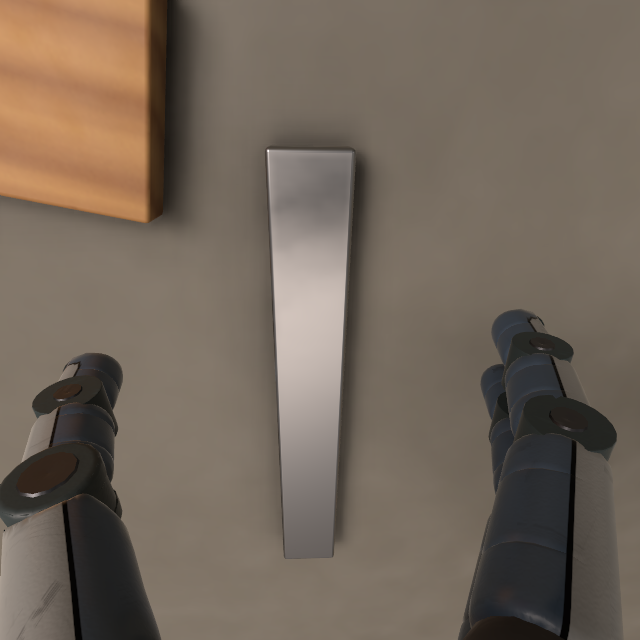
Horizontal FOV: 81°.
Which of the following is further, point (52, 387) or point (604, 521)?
point (52, 387)

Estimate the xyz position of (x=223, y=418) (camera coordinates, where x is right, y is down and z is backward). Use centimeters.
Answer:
(-5.6, 5.7, -21.9)

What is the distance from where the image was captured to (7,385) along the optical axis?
20.3cm

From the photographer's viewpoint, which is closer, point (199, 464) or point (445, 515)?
point (199, 464)

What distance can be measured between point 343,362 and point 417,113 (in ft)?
0.37

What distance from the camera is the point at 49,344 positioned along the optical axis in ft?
0.63

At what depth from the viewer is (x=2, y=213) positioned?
16.3 centimetres

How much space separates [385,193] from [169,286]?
0.11m

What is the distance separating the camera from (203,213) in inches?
6.52

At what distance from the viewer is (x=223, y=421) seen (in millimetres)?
220

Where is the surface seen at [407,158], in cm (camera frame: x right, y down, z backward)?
(3.7, -6.8, -15.8)

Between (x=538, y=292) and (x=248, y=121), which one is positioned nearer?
(x=248, y=121)

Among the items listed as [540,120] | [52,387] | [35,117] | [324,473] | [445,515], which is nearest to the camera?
[52,387]

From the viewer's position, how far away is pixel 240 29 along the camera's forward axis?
0.447 feet

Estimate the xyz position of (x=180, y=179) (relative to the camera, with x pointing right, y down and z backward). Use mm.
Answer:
(-59, -59, -159)

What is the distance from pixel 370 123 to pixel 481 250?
0.254ft

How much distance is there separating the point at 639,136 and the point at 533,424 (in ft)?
0.53

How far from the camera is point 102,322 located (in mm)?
188

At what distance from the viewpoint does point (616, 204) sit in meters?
0.17

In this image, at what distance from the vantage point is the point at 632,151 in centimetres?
16.0

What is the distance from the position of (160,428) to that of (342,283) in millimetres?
142

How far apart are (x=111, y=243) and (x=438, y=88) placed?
0.503 feet

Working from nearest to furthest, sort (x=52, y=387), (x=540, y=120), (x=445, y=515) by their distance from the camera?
1. (x=52, y=387)
2. (x=540, y=120)
3. (x=445, y=515)
